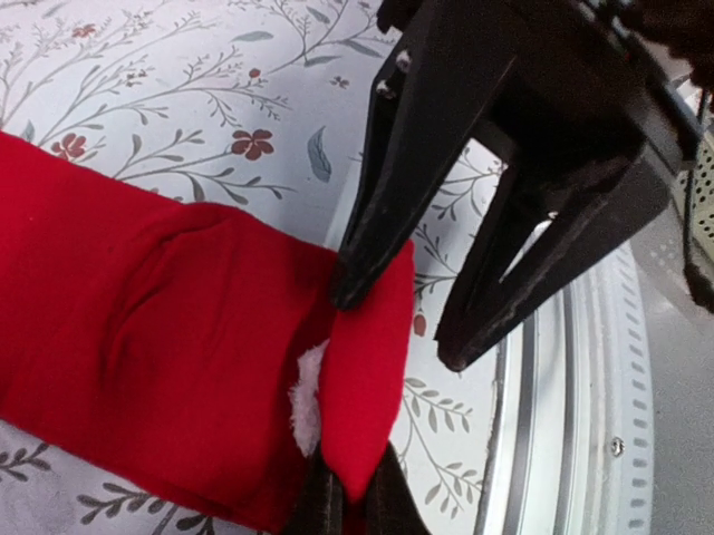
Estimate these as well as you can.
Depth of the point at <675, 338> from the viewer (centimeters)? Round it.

~21 centimeters

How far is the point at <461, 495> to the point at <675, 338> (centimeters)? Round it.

~23 centimeters

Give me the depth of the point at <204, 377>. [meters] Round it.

~0.09 meters

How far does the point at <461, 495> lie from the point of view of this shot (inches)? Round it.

~4 inches

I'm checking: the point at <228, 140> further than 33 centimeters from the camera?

No

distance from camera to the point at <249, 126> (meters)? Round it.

~0.15 meters

